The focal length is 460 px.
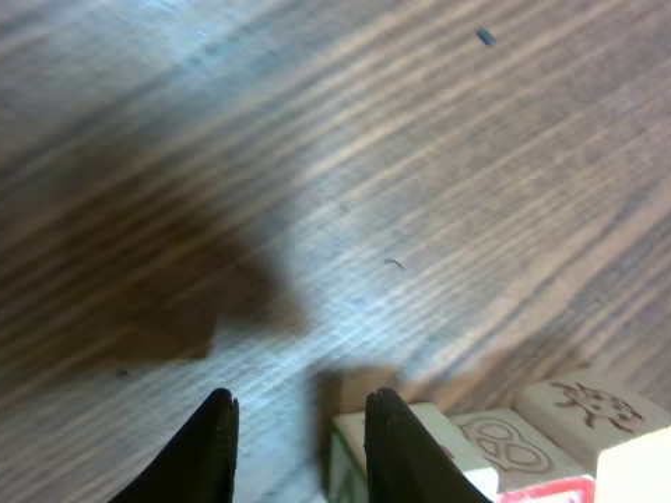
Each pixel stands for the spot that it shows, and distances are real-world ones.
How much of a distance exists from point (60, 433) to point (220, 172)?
0.072 metres

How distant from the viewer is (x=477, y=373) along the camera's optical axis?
13.8cm

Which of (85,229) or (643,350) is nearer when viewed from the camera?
(85,229)

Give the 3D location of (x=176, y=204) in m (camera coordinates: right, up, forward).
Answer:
(-0.035, 0.010, 0.098)

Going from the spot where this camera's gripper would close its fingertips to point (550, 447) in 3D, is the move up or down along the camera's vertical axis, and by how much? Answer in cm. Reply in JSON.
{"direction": "down", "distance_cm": 2.0}

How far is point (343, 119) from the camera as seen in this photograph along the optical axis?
0.106 m

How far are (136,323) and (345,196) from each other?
0.057 m

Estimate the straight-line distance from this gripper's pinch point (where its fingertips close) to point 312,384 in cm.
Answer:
2.6

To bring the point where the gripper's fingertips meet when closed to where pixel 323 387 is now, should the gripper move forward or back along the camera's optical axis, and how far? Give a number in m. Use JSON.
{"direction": "forward", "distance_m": 0.027}

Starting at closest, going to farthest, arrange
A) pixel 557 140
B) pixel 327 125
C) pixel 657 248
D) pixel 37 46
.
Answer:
1. pixel 37 46
2. pixel 327 125
3. pixel 557 140
4. pixel 657 248

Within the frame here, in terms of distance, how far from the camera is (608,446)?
11.9 centimetres

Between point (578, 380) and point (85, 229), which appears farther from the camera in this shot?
point (578, 380)

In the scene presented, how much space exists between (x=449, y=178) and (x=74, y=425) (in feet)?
0.360

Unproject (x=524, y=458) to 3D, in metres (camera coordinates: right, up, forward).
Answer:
(0.049, -0.055, 0.123)

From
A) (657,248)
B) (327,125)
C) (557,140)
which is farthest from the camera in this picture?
(657,248)

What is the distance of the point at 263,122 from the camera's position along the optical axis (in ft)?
0.328

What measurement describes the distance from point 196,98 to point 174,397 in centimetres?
7.0

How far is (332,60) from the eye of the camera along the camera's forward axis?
10.2 cm

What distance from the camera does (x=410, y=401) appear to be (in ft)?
0.435

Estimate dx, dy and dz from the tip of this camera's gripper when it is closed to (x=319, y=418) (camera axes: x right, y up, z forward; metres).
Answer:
(0.005, -0.012, 0.029)

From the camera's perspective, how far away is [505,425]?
0.137m

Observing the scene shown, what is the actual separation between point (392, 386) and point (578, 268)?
0.218 ft

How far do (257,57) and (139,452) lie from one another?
0.320ft

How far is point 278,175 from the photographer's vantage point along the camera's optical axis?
0.341ft

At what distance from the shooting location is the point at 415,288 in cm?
12.4

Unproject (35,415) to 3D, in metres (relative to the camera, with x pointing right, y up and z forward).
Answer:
(-0.069, -0.038, 0.098)

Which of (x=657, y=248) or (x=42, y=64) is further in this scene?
(x=657, y=248)
